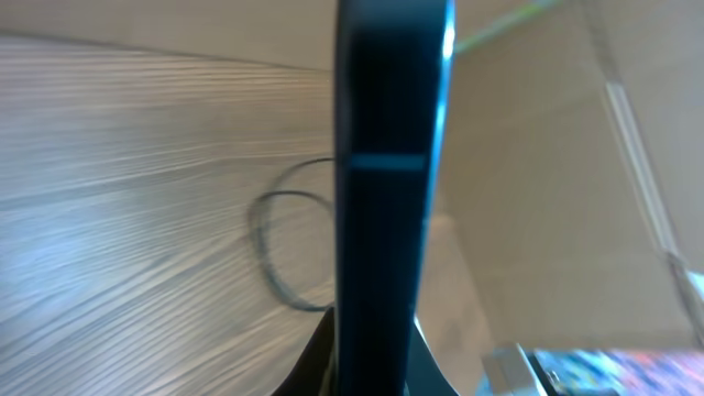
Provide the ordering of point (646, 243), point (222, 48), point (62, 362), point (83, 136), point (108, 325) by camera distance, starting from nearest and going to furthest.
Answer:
1. point (62, 362)
2. point (108, 325)
3. point (83, 136)
4. point (222, 48)
5. point (646, 243)

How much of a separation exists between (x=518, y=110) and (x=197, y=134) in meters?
0.723

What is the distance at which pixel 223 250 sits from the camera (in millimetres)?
458

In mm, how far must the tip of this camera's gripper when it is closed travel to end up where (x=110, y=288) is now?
359

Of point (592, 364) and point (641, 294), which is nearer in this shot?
point (641, 294)

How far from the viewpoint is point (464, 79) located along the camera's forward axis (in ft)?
3.006

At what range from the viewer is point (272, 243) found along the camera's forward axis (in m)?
0.518

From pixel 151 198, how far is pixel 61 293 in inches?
4.93

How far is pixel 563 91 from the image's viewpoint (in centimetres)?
79.2

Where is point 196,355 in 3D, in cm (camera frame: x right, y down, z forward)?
(-17.6, 17.6, 39.9)

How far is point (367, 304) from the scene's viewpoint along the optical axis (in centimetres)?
5.4

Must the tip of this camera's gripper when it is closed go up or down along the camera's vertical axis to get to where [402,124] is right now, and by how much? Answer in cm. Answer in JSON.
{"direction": "up", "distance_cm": 4.3}

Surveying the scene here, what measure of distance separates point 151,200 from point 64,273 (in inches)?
4.28

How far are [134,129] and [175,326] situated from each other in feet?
0.754

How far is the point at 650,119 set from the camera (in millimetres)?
715

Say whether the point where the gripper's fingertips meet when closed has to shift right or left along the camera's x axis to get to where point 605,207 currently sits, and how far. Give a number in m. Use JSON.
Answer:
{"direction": "right", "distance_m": 0.560}

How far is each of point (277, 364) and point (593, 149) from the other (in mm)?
772

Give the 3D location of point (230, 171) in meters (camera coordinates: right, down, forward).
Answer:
(-0.171, -0.038, 0.497)

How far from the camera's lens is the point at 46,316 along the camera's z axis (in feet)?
1.027

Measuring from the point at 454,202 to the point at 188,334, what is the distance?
0.769m

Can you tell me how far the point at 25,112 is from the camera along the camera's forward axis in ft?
1.117

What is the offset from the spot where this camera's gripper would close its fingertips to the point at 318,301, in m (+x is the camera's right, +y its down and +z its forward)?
(-0.053, 0.126, 0.459)

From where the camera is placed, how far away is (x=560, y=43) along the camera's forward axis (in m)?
0.780

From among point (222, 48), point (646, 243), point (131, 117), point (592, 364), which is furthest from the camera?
point (592, 364)

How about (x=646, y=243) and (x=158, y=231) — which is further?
(x=646, y=243)

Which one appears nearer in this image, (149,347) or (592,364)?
(149,347)

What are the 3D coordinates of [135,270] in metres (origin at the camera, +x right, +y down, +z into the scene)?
(-0.230, 0.076, 0.376)
